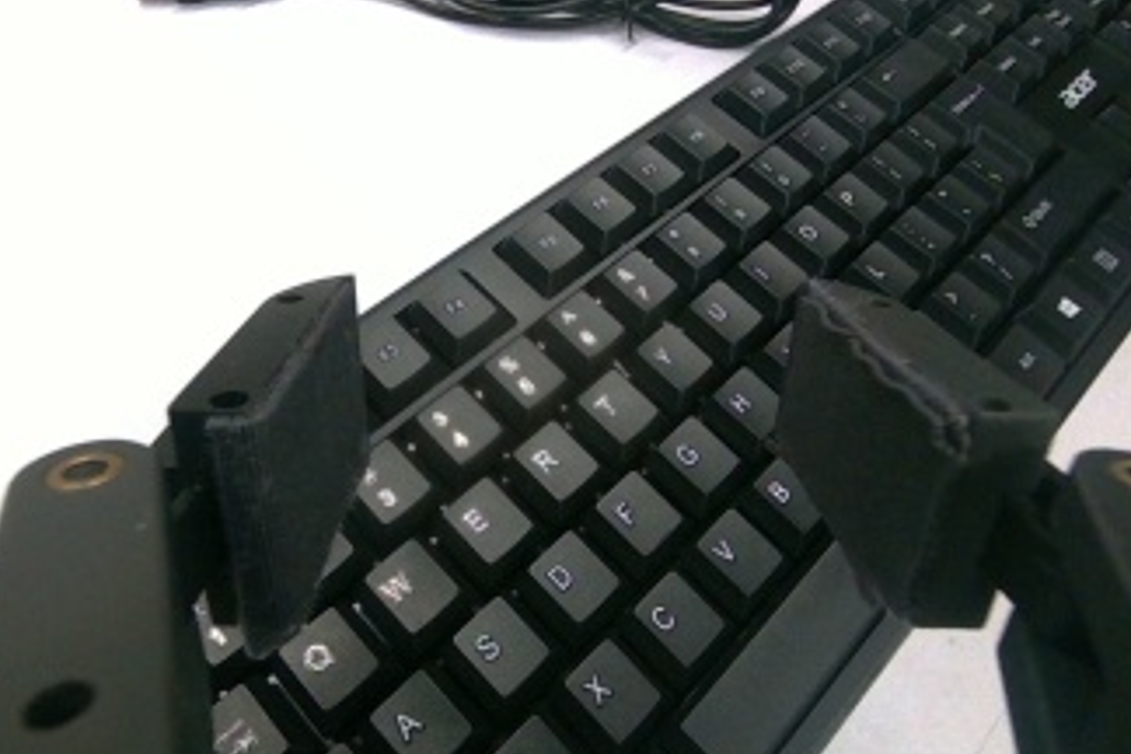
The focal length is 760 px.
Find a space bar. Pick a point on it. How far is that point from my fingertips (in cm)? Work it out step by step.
Where the fingertips would meet: at (557, 372), depth: about 10.8 cm
Space bar: at (741, 720), depth: about 13.6 cm
Forward = object depth - fingertip depth = 13.6 - 10.8 = 2.8 cm
Right of the fingertips: about 3.5 cm
Down from the fingertips: about 6.2 cm
Distance = sqrt(forward^2 + right^2 + down^2) = sqrt(2.8^2 + 3.5^2 + 6.2^2) = 7.7 cm
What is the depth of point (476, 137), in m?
0.223
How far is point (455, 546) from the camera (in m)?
0.145
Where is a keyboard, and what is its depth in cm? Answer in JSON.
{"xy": [591, 647], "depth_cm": 14.2}
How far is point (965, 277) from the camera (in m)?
0.193
